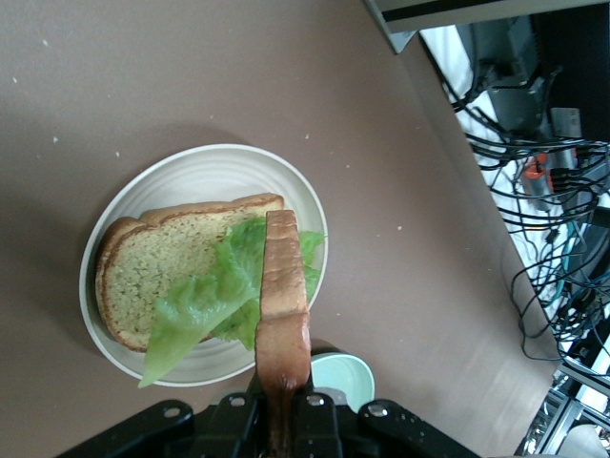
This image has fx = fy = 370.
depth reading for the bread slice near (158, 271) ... 25.6 cm
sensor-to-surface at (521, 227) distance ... 64.9 cm
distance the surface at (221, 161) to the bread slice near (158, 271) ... 9.1 cm
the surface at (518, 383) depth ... 92.7 cm
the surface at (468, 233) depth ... 55.0 cm
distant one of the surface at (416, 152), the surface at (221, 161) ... the surface at (416, 152)
